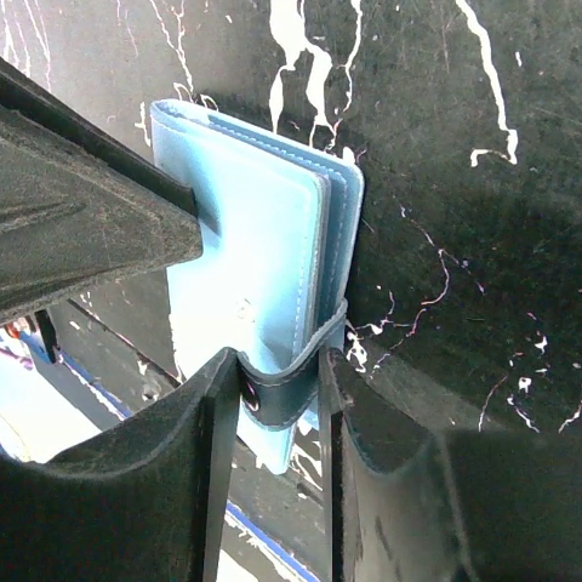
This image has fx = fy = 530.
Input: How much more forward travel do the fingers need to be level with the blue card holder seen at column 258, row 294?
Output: Still 1.8 centimetres.
